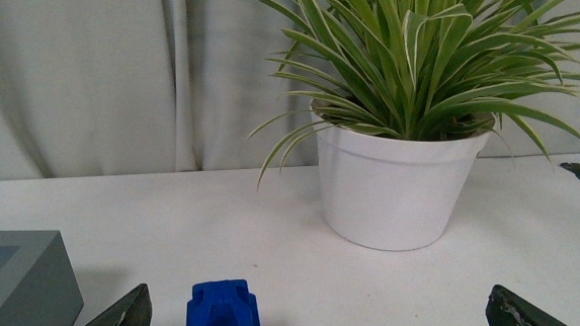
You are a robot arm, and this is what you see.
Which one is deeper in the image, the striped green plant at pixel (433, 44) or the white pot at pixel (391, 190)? The white pot.
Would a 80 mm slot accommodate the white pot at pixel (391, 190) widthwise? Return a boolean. False
